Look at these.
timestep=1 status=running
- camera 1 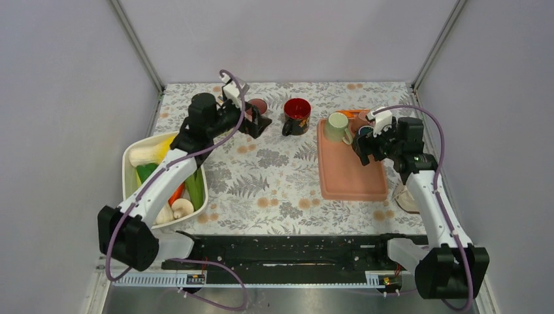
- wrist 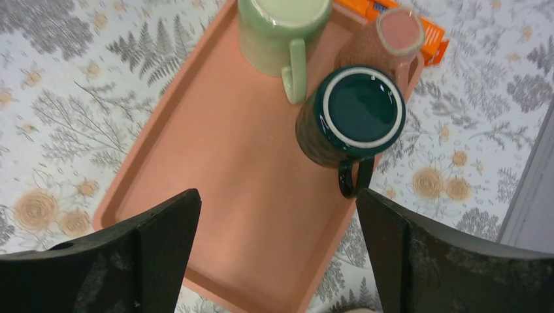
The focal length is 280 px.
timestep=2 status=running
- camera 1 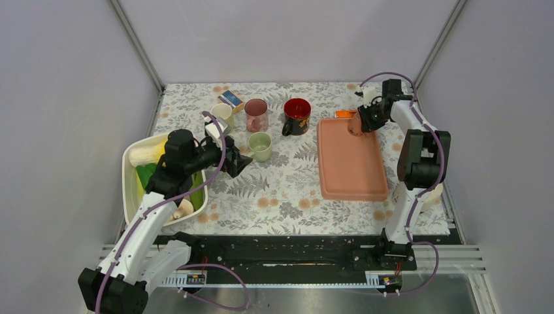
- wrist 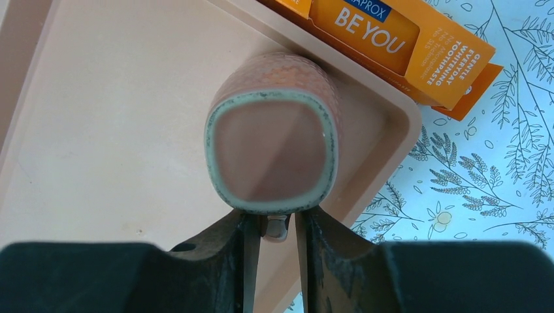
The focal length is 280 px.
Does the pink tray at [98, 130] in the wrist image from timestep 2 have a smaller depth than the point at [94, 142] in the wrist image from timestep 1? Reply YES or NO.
YES.
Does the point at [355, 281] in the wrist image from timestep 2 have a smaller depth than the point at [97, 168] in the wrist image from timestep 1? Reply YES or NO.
YES.
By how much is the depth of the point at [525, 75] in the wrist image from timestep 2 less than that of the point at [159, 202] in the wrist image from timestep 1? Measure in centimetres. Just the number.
11.4
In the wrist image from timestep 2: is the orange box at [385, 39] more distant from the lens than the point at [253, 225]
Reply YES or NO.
YES.
